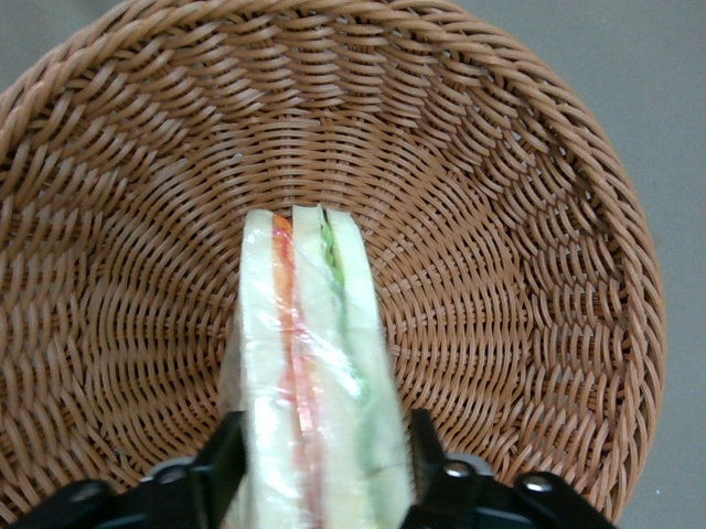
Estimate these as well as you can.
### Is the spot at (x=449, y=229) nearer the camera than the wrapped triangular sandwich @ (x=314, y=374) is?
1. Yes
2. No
2. No

